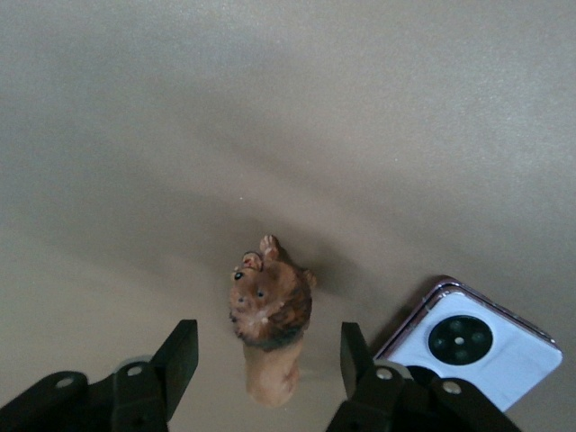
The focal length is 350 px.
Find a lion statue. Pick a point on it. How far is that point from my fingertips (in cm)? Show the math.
Where the fingertips would meet: pixel (268, 351), depth ~ 16.4 cm
Lion statue: pixel (270, 315), depth ~ 12.4 cm
Ahead = object depth - fingertip depth = 12.4 - 16.4 = -4.0 cm
Right of the fingertips ~ 0.3 cm
Down from the fingertips ~ -2.8 cm
Distance = sqrt(ahead**2 + right**2 + down**2) = sqrt((-4.0)**2 + 0.3**2 + (-2.8)**2) = 4.9 cm
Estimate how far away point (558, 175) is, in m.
0.160
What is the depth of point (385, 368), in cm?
11.6
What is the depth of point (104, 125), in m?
0.184
